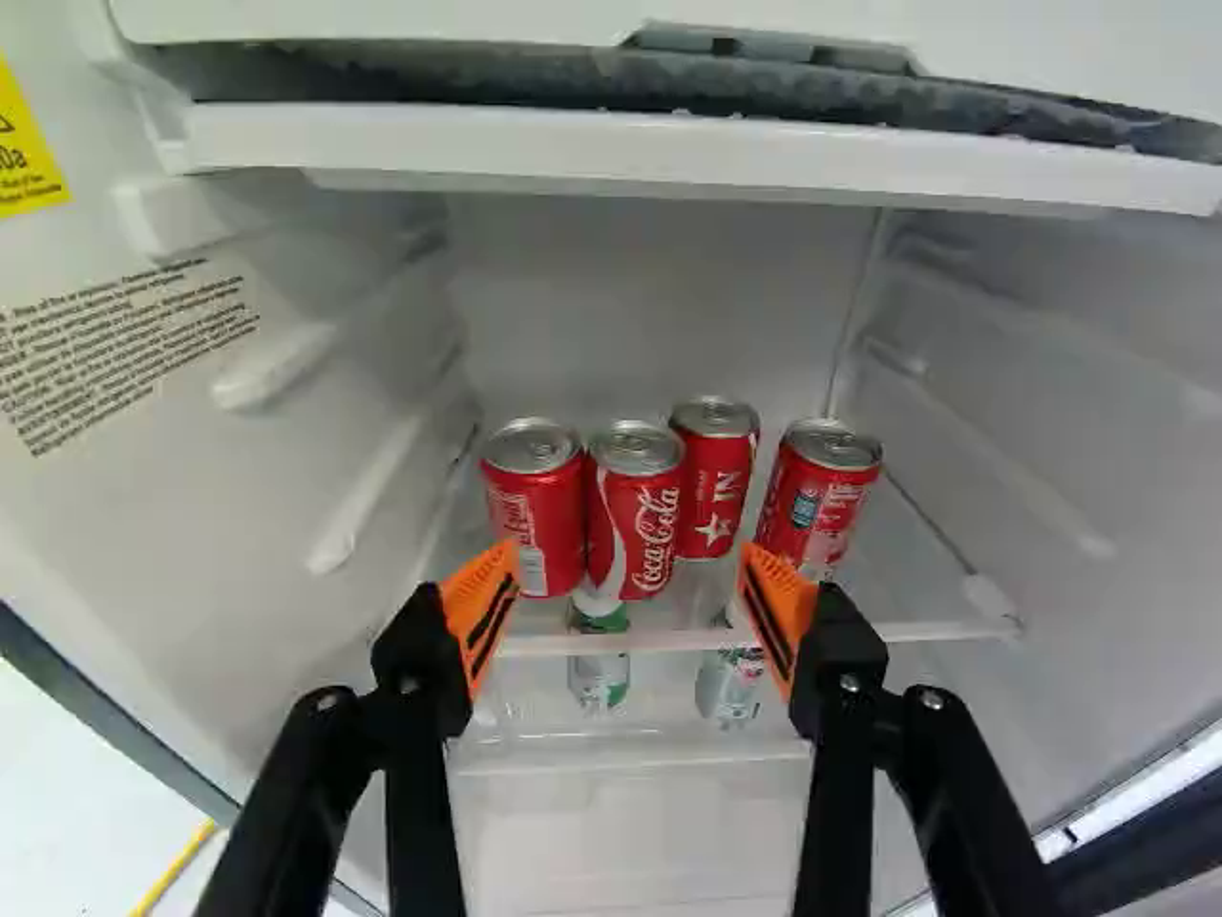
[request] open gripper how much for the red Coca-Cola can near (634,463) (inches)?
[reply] 2.0 in
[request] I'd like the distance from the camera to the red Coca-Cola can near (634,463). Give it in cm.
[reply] 25.3 cm
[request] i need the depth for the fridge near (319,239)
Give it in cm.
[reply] 20.5 cm
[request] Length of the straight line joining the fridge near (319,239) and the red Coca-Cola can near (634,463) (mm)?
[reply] 182 mm
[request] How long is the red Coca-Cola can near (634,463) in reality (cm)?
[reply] 11.3 cm
